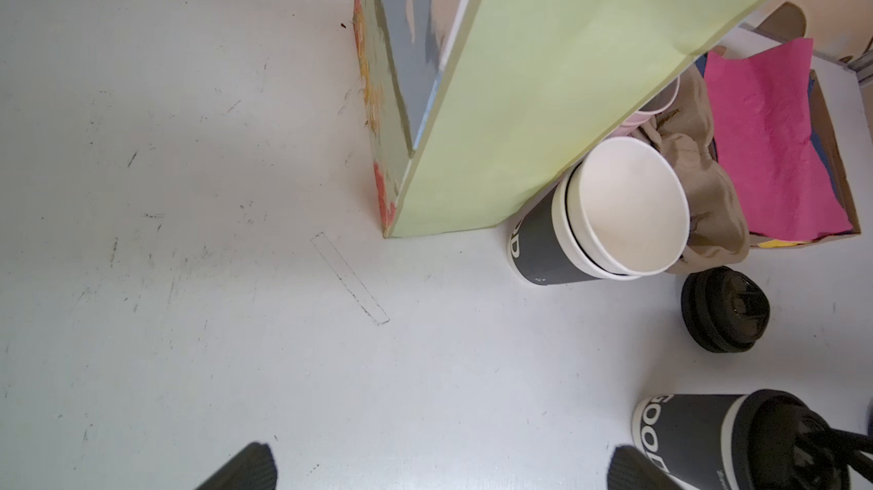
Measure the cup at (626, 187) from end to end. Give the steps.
Actual size ~ 8.5 cm
Opposite edges: (625, 137), (630, 275)
Size in pixels = sqrt((630 - 625)**2 + (275 - 137)**2) = 138 px
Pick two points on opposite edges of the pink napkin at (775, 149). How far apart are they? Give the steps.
Actual size ~ 20.5 cm
Opposite edges: (755, 54), (795, 240)
Size in pixels = sqrt((795 - 755)**2 + (240 - 54)**2) = 190 px
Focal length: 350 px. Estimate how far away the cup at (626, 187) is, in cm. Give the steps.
Distance = focal length * actual size / size in pixels = 350 * 8.5 / 138 = 21.6 cm
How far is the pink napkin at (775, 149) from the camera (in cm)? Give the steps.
Distance = focal length * actual size / size in pixels = 350 * 20.5 / 190 = 37.8 cm
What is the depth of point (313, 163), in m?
0.297
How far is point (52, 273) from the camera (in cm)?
23.5
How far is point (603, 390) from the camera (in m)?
0.331
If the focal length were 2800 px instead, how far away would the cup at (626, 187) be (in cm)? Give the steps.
Distance = focal length * actual size / size in pixels = 2800 * 8.5 / 138 = 172.5 cm
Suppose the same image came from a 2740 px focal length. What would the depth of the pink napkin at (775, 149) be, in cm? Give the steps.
Distance = focal length * actual size / size in pixels = 2740 * 20.5 / 190 = 295.6 cm
